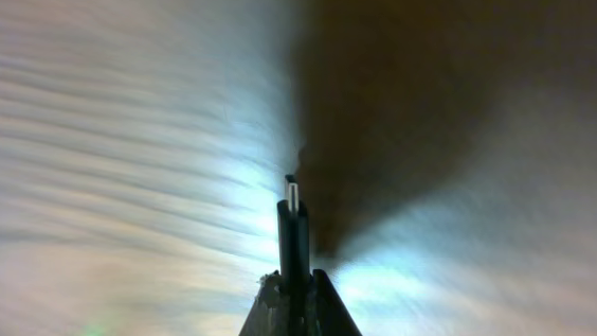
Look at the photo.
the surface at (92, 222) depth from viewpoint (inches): 4.4
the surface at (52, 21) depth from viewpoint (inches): 3.0
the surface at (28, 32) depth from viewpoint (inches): 3.1
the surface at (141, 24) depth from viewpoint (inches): 2.9
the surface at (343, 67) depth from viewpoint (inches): 2.7
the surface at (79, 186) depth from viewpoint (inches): 4.0
